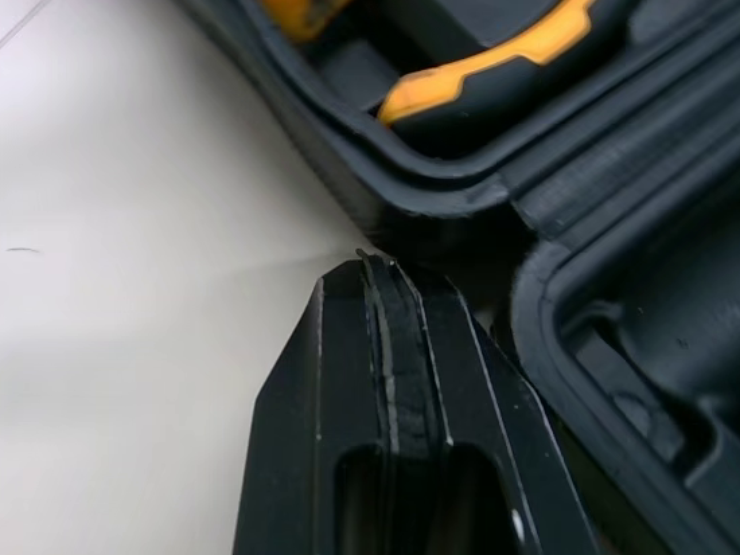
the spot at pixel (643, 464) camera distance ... 7 cm
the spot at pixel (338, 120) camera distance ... 8 cm
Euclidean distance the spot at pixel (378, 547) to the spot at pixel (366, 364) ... 2 cm
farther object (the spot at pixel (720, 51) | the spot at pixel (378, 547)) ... The spot at pixel (720, 51)
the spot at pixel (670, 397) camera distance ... 9 cm
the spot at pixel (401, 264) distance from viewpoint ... 9 cm
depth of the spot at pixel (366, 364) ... 6 cm
